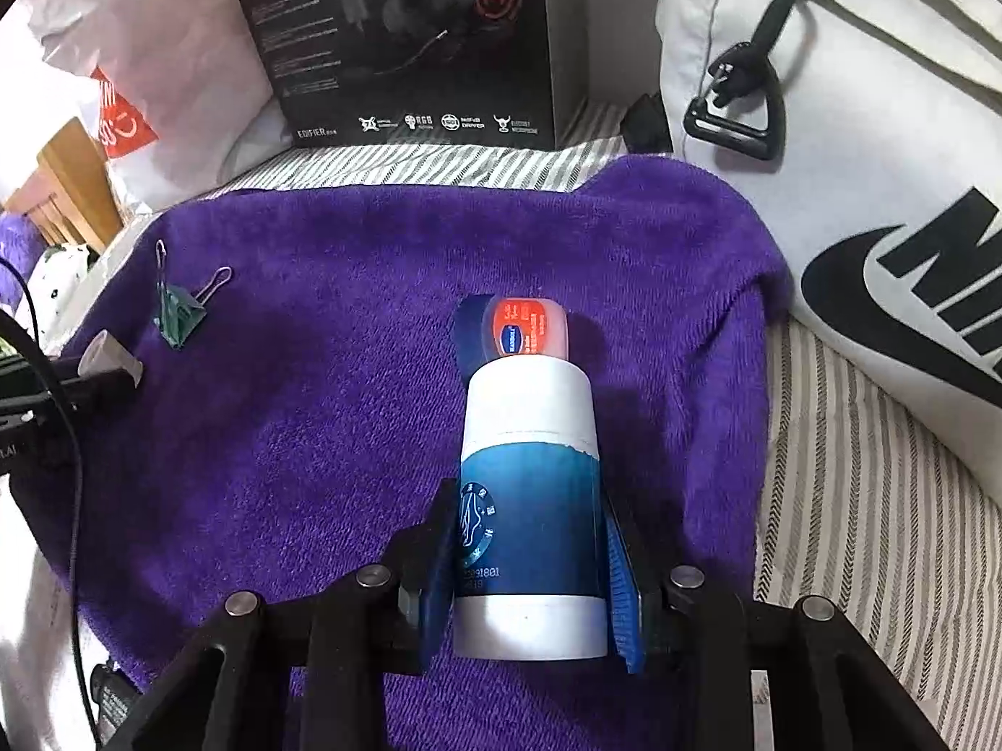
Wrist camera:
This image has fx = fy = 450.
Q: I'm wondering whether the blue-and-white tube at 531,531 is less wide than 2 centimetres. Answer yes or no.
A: no
